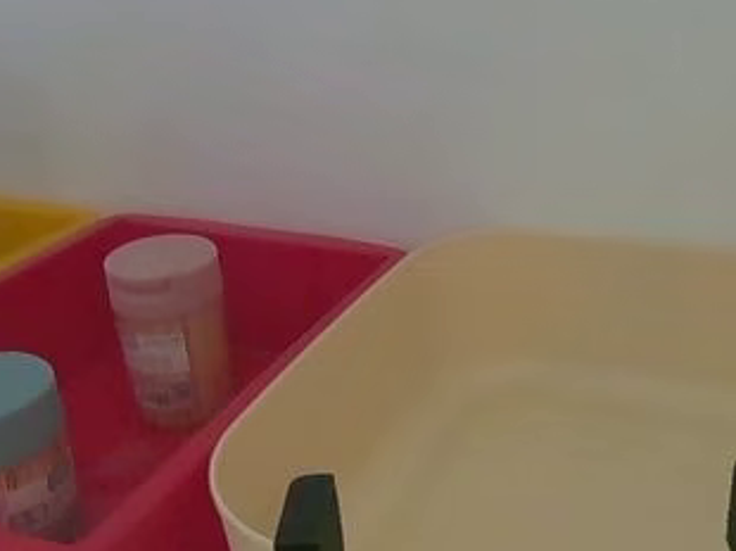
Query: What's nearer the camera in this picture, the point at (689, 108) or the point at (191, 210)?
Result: the point at (689, 108)
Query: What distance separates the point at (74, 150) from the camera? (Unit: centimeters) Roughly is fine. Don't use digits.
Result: fifty-six centimetres
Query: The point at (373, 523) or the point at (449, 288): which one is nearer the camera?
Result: the point at (373, 523)
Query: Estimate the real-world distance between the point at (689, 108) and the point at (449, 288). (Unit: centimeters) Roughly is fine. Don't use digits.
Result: fourteen centimetres
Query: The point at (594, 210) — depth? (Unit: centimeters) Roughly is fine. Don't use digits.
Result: forty-five centimetres
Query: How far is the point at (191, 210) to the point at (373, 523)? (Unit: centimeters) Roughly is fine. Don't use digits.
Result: twenty-three centimetres
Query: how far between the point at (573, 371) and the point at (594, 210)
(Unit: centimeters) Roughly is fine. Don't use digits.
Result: eight centimetres
